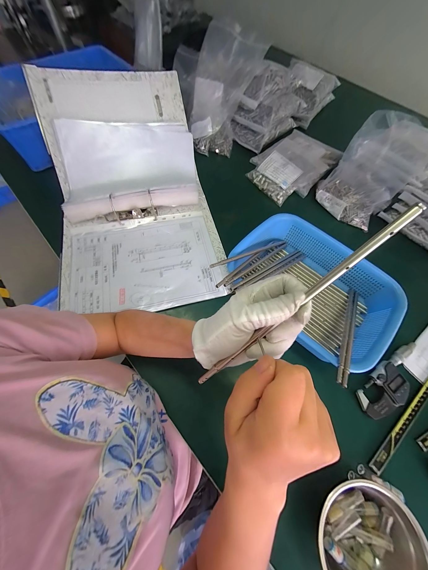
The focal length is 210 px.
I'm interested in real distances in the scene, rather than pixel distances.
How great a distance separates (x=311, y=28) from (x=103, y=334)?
1.85 metres

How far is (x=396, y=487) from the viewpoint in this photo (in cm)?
29.1

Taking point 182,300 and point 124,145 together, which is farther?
point 124,145

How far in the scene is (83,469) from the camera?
0.17 m

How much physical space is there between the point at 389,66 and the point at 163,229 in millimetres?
1996

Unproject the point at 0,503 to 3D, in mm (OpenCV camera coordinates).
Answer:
(-133, 137, 128)

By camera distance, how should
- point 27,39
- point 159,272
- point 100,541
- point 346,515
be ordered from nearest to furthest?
point 100,541
point 346,515
point 159,272
point 27,39

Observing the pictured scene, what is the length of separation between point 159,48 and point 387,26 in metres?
1.45

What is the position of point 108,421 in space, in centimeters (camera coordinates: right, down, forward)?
(-10.8, 14.0, 21.1)

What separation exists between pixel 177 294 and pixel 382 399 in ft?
1.29

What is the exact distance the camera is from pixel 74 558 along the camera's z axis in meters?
0.14

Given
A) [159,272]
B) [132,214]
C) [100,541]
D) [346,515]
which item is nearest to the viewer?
[100,541]

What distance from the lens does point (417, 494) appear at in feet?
0.94

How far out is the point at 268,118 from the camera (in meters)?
0.56

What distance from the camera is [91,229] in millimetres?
456

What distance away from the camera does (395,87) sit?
1415 millimetres

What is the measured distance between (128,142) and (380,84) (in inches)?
77.38

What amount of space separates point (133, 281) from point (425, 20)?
2.04 m

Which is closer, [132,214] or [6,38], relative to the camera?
[132,214]

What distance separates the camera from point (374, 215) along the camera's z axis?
0.51 m

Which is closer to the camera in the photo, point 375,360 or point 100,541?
point 100,541

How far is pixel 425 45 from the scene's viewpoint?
121.1 centimetres

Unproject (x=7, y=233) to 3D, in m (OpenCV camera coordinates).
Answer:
(-1.134, -0.284, 1.127)
